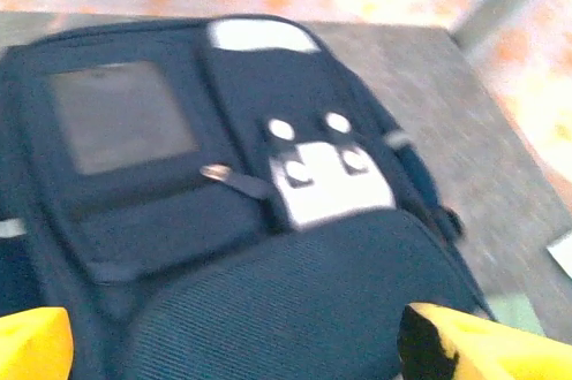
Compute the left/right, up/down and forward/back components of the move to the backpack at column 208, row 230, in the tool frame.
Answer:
0.5 inches left, 3.7 inches down and 6.8 inches forward.
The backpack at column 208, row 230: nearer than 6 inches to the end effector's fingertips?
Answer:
No.
